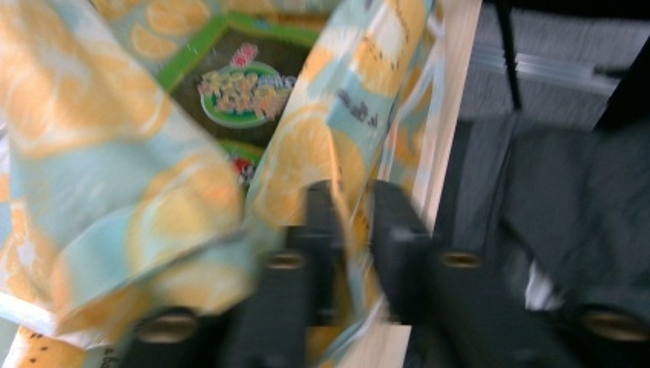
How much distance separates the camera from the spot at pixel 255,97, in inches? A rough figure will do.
roughly 8 in

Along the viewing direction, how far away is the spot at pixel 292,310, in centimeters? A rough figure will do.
roughly 6 cm

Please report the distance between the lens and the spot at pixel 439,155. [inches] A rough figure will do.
roughly 8 in

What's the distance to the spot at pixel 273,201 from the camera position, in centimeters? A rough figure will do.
roughly 12 cm

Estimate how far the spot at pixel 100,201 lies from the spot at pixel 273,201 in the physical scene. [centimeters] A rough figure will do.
roughly 5 cm

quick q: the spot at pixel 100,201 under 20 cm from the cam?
yes

